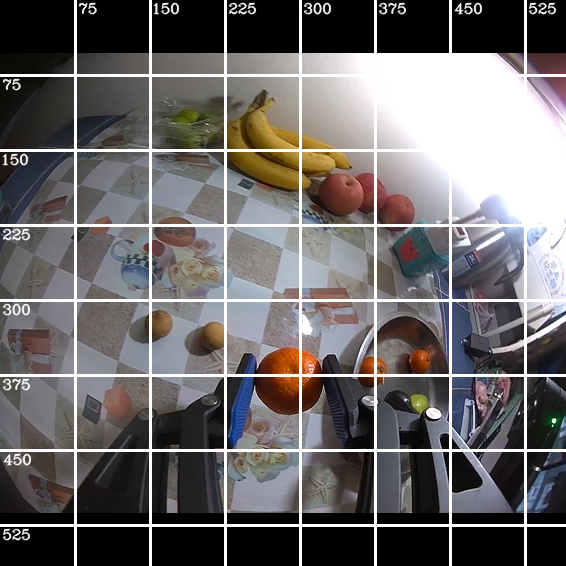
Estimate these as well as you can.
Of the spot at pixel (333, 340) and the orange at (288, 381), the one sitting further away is the spot at pixel (333, 340).
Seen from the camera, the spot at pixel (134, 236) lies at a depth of 19.6 cm.
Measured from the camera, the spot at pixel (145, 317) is 17.8 cm away.
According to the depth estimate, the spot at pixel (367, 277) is 31.0 cm from the camera.
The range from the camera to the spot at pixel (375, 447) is 5.1 cm.
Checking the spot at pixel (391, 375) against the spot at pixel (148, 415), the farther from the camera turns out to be the spot at pixel (391, 375).
